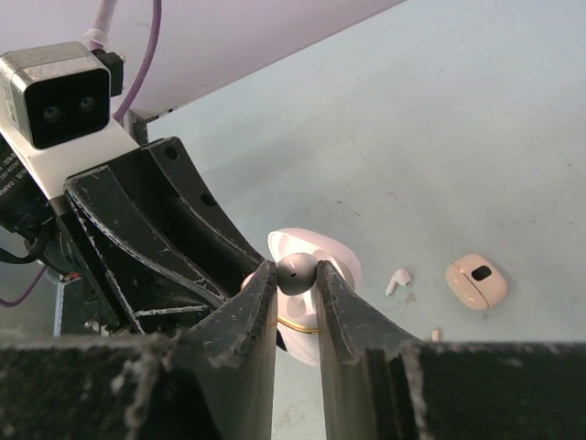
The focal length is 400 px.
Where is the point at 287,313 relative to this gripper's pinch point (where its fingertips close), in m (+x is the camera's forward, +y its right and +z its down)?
(0.010, -0.003, 0.020)

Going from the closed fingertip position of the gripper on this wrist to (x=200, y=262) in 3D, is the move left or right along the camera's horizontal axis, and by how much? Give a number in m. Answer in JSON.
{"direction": "left", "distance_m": 0.053}

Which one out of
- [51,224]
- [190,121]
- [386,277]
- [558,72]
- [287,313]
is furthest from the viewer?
[190,121]

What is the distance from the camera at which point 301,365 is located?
40.1 cm

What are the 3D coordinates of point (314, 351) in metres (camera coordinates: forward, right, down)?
(0.159, 0.009, 0.053)

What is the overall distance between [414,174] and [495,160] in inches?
3.72

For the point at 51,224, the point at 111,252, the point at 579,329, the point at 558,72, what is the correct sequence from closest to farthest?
the point at 111,252, the point at 51,224, the point at 579,329, the point at 558,72

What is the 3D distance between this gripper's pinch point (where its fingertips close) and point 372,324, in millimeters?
66

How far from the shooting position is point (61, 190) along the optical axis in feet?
0.657

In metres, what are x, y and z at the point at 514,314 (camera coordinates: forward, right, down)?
(0.365, 0.208, 0.089)

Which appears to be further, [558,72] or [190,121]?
[190,121]

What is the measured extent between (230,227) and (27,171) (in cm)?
13.6

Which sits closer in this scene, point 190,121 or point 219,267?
point 219,267

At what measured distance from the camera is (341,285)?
4.47 inches

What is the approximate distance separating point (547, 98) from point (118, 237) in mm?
530

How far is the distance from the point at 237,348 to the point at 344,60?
2.160 ft

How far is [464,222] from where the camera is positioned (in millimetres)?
431

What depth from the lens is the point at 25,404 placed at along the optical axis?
0.032 metres

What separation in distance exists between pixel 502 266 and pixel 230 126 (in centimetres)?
45.3

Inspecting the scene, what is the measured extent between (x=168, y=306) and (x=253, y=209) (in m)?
0.338

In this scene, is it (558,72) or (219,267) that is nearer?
(219,267)

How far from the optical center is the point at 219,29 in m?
0.718

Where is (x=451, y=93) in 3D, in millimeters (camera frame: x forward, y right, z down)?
(541, 220, -174)

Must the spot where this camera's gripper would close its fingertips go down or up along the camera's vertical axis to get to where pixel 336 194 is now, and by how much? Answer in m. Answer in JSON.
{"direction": "up", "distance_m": 0.050}

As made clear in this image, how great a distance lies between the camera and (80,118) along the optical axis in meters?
0.201

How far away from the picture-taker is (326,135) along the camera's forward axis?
57.1 centimetres

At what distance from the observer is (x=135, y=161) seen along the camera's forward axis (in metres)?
0.215
